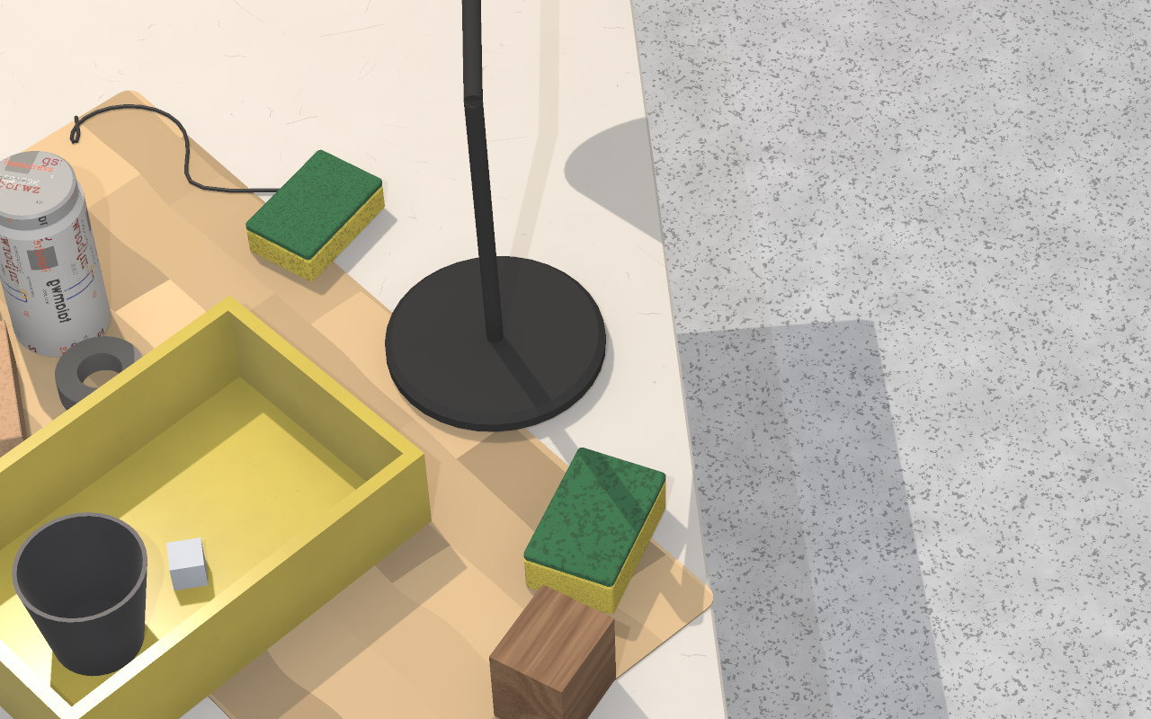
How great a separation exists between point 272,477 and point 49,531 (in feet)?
0.594

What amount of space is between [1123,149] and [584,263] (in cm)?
115.9

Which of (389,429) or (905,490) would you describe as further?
(905,490)

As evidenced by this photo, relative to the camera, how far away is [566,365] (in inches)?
82.35

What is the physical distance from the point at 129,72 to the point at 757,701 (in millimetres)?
855

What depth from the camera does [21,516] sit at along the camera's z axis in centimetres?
201.5

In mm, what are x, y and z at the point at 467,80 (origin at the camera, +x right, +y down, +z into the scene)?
(-67, -174, 1848)

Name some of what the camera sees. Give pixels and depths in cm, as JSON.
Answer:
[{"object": "sponge", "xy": [315, 215], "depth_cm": 217.3}]

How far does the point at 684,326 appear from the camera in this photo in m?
3.029

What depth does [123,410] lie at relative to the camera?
2033 millimetres

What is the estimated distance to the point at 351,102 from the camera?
2.292 m

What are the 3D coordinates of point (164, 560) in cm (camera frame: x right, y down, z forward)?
(-27.8, 13.6, 201.1)

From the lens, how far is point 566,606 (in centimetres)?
189.9

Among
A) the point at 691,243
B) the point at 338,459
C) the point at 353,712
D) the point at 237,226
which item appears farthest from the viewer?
the point at 691,243

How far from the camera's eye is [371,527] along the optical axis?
1.976 meters

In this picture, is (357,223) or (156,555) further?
(357,223)

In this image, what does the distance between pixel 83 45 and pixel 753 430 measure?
0.883 metres

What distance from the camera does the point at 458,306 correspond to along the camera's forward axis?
2.129m
